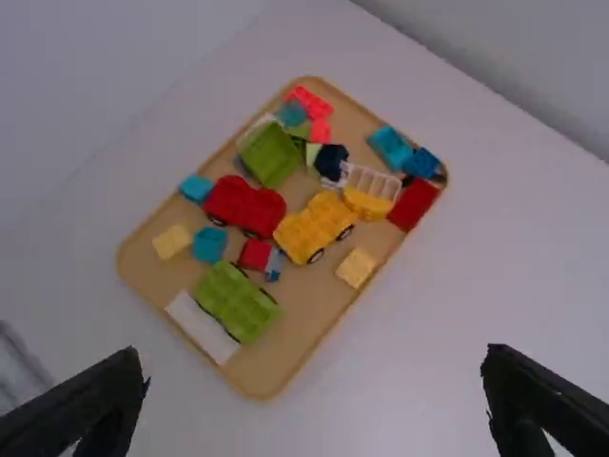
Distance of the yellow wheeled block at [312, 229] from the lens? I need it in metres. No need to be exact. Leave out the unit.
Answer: 0.44
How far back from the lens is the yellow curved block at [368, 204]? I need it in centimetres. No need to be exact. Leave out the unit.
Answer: 45
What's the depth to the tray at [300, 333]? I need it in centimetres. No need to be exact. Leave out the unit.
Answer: 43
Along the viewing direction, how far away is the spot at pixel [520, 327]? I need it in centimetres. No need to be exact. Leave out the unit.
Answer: 43
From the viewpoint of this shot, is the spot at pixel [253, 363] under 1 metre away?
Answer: Yes.
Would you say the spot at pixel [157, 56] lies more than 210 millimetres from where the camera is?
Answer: Yes.
